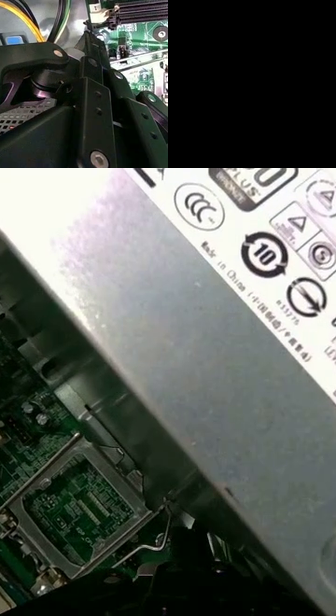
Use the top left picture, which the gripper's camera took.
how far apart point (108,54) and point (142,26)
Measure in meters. 0.032 meters
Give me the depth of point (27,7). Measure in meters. 0.134 meters
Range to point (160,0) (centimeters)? 14.4 centimeters
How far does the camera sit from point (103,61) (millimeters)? 133 millimeters
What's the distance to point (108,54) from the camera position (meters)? 0.177 meters
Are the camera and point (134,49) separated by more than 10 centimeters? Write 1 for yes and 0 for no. 1
